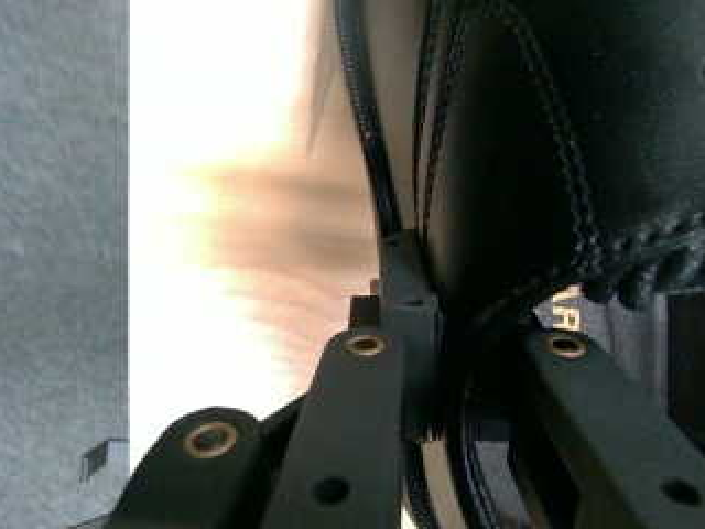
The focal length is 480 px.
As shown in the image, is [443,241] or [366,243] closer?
[443,241]

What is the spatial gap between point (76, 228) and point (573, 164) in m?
0.94

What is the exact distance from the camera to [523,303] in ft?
0.24

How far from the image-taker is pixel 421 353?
0.09m

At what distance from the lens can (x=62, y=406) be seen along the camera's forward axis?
3.071 feet

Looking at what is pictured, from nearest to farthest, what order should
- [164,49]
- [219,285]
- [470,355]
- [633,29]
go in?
1. [633,29]
2. [470,355]
3. [164,49]
4. [219,285]

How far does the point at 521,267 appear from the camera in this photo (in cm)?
7.2

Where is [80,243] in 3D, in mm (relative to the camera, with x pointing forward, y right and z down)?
(857, -472, -37)

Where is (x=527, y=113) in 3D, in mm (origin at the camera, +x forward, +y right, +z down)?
(69, 26, -22)

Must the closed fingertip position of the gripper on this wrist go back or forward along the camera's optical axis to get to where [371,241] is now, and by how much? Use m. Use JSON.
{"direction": "forward", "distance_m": 0.114}

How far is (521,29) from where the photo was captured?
6.8 cm

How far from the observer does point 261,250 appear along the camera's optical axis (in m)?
0.22

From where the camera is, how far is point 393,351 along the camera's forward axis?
2.98 inches

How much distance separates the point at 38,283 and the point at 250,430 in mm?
965

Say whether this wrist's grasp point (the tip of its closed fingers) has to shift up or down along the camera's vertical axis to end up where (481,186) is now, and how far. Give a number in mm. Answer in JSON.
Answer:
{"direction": "up", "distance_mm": 19}

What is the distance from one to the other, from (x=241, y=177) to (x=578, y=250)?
0.552 feet

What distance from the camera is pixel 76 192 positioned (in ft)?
2.74

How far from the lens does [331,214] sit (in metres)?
0.22

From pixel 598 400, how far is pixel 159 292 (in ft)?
0.64

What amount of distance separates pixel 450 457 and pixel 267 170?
0.507 feet

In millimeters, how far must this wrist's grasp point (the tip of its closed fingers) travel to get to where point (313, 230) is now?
117

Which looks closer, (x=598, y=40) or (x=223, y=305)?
(x=598, y=40)

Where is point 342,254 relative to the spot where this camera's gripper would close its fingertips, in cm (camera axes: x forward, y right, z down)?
(11.4, -2.2, -1.1)

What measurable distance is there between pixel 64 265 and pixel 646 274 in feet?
3.17

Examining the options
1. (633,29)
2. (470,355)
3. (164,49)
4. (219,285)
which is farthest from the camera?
(219,285)

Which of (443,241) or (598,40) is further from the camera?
(443,241)

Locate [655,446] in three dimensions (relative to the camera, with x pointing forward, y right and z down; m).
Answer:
(0.054, 0.036, 0.022)
